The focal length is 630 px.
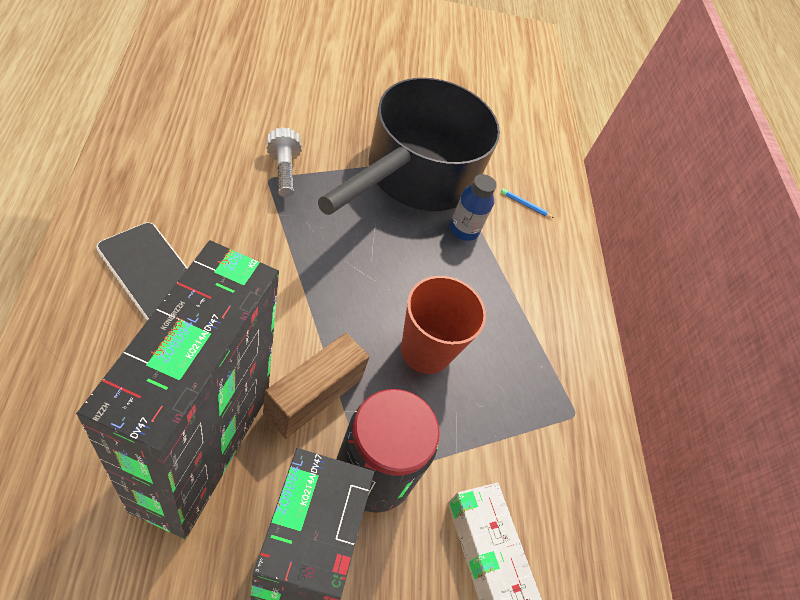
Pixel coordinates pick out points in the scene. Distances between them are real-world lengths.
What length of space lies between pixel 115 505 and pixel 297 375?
207mm

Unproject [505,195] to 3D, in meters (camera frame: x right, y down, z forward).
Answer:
(0.157, -0.155, 0.939)

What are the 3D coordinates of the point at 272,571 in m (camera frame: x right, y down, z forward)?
(-0.088, 0.187, 0.435)

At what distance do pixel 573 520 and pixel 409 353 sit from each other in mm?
253

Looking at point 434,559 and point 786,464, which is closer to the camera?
point 434,559

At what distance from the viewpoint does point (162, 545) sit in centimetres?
58.4

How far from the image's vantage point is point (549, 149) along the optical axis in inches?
40.16

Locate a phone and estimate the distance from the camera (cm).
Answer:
[143,265], 73.5 cm

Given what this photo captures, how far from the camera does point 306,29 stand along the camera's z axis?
1061mm

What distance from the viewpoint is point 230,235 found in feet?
2.606

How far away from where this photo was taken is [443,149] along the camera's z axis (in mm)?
960

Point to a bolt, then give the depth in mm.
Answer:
(283, 152), 846 mm

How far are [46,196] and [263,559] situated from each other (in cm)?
158.3

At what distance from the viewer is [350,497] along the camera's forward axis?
47.4cm

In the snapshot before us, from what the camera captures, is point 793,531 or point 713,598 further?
point 713,598

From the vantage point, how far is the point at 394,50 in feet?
3.544

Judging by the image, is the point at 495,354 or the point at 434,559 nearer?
the point at 434,559

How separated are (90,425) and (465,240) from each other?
56.8 centimetres

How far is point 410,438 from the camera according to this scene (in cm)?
56.0
